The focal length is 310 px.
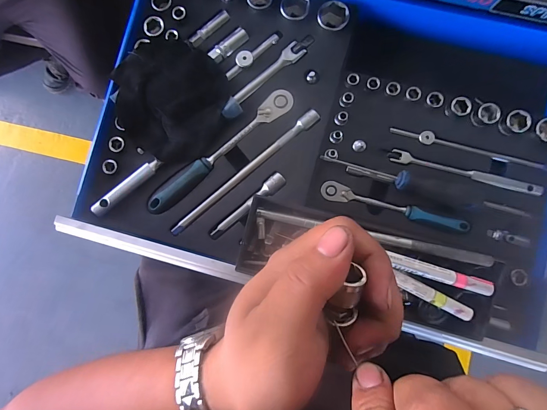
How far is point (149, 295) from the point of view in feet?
1.388

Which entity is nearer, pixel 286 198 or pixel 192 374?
pixel 192 374

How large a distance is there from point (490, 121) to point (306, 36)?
258 millimetres

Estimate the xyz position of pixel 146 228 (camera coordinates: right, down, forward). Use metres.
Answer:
(-0.171, 0.031, 0.396)

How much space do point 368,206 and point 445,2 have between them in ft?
0.849

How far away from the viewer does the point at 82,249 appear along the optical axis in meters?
1.302

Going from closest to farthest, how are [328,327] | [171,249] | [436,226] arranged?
1. [328,327]
2. [171,249]
3. [436,226]

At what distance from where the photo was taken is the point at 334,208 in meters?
0.412

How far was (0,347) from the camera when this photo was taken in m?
1.269

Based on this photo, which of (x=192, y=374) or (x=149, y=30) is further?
(x=149, y=30)

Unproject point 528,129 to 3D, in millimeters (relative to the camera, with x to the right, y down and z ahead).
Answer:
(313, -94, 417)

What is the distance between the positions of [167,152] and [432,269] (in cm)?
34.0

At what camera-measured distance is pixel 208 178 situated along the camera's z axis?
404 millimetres

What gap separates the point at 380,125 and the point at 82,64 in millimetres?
828

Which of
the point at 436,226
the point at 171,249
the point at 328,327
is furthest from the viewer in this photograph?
the point at 436,226

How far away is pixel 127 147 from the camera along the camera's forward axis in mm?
395

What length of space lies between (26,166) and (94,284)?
614 mm

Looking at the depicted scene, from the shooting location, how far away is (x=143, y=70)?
0.386 m

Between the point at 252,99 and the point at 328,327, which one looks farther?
the point at 252,99

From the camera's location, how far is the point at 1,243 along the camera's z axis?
1.250 m

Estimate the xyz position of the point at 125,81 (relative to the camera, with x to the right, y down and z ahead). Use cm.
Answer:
(-19.5, -16.3, 38.5)

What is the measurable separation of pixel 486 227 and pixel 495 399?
35.0 cm

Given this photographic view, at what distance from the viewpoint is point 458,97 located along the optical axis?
1.351ft
